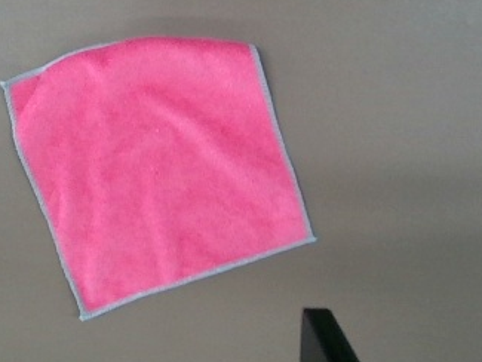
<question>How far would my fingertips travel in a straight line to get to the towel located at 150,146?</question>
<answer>36.7 centimetres.</answer>
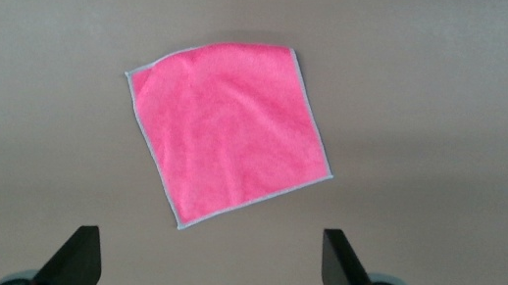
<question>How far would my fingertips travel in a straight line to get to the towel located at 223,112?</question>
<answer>37.0 centimetres.</answer>
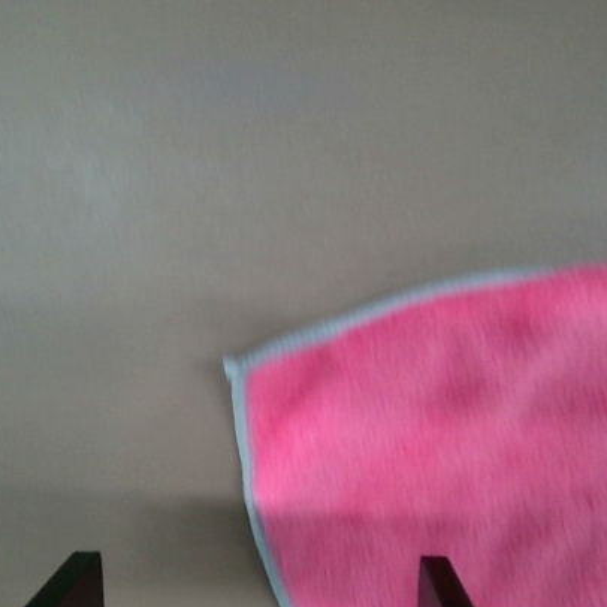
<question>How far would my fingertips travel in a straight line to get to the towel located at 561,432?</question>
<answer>11.1 centimetres.</answer>
